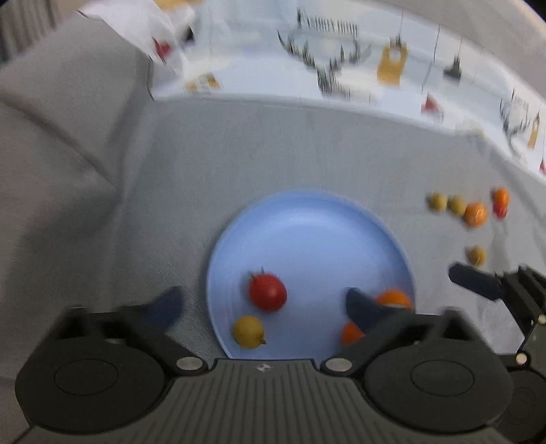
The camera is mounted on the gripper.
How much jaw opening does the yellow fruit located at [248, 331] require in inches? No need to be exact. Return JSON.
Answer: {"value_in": 1}
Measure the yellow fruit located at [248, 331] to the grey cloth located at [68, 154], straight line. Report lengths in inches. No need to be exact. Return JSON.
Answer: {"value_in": 8}
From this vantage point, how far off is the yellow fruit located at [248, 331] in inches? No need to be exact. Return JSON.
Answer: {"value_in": 7}
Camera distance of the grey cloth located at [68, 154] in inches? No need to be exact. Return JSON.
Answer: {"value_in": 6}
